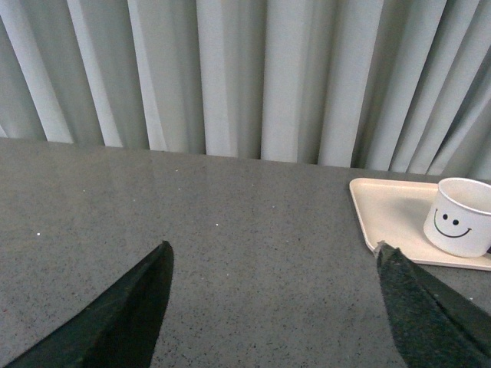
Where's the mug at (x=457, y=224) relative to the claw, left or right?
Right.
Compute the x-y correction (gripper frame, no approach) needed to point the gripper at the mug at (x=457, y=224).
0.281 metres to the right and 0.179 metres down.
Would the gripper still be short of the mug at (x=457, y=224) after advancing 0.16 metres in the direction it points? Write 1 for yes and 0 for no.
1
